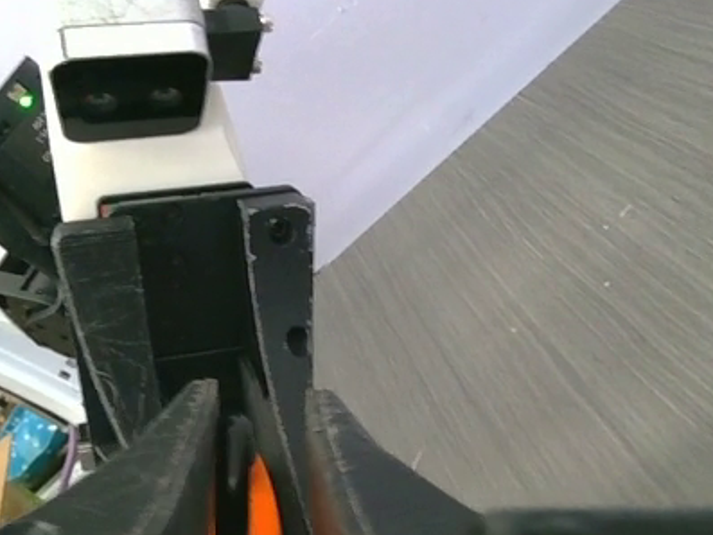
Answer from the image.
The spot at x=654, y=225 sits 521 millimeters from the camera.
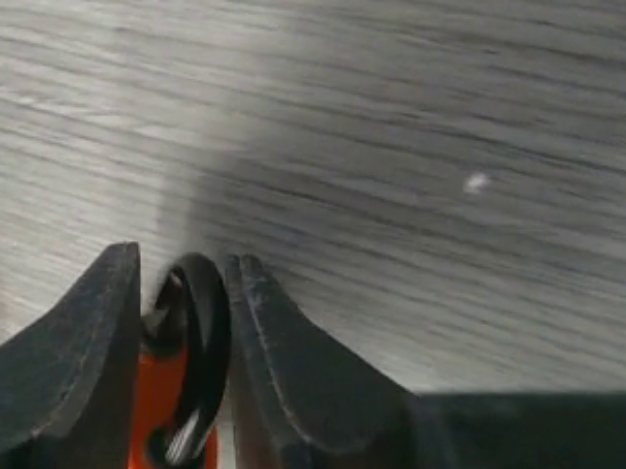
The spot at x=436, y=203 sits 132 millimeters from the camera.
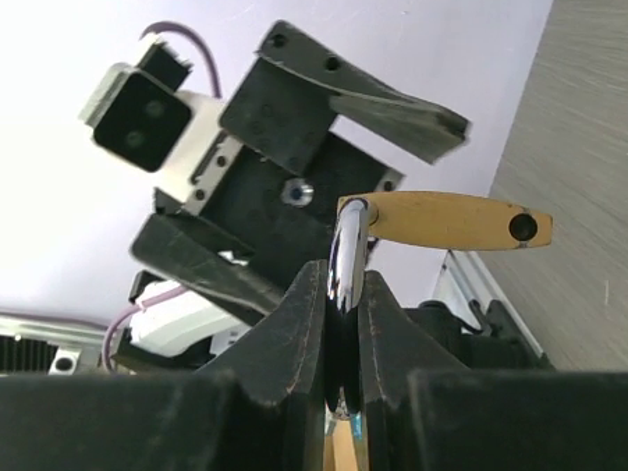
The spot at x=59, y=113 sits 780 millimeters from the camera.
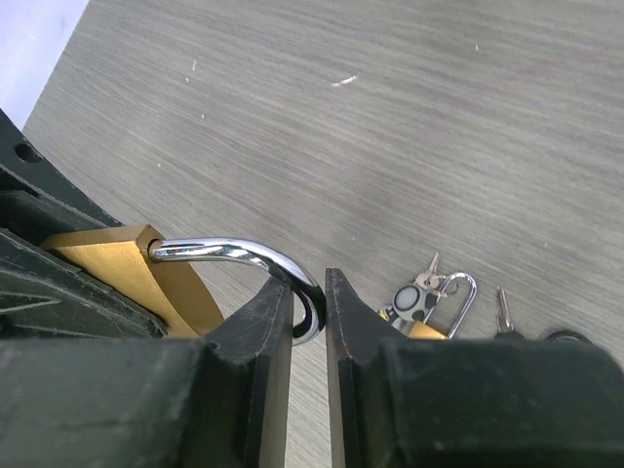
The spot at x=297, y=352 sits 321 millimeters from the camera.
